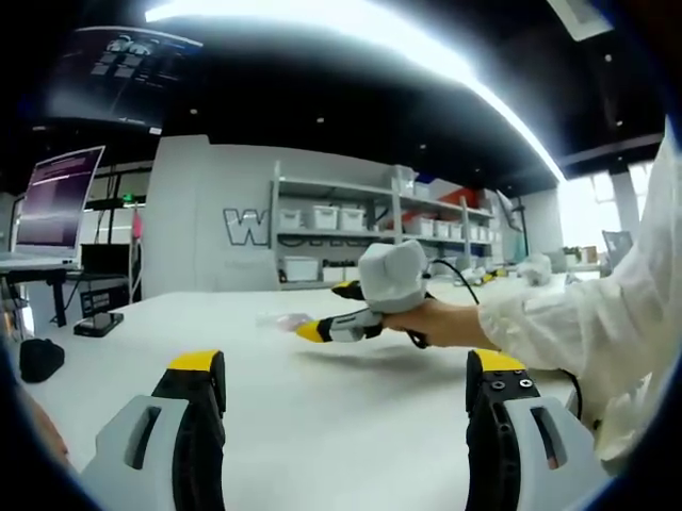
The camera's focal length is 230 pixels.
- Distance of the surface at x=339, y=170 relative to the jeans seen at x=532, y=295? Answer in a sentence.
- No jeans in view, so I can't say.
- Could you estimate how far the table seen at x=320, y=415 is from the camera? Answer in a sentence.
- It's roughly 0.18 metres from the lens.
